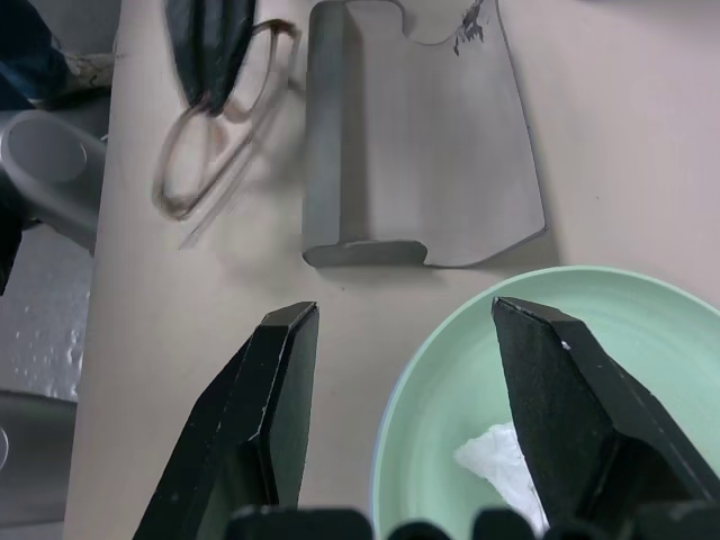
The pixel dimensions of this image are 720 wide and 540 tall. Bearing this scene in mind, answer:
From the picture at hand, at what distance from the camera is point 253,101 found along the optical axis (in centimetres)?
24.5

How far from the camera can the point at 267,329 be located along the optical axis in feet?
0.263

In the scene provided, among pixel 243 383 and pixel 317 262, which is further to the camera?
pixel 317 262

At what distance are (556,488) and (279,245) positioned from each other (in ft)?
0.556

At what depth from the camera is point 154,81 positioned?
0.793 ft

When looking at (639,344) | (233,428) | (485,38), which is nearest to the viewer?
(233,428)

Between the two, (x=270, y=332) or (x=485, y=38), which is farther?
(x=485, y=38)

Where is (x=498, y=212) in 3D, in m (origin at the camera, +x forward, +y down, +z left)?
(0.230, -0.031, -0.075)

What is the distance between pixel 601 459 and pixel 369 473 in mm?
140

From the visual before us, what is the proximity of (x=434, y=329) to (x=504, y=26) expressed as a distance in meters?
0.208

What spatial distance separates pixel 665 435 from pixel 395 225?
0.170 metres

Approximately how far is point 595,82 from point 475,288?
165 millimetres

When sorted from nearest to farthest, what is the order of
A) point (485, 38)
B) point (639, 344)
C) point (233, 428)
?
point (233, 428), point (639, 344), point (485, 38)

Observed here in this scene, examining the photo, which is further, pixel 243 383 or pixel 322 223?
pixel 322 223

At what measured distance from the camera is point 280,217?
8.79 inches

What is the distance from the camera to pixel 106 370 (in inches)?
7.57

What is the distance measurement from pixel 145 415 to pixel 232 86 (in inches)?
5.80

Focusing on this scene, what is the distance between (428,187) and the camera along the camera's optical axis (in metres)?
0.230

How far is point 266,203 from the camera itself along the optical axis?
0.225 meters

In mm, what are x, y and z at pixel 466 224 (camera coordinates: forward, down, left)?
(225, -24, -57)

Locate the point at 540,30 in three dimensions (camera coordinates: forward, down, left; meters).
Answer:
(0.283, -0.156, -0.120)

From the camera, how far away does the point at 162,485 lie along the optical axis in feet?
0.189

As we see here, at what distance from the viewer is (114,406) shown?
0.619ft
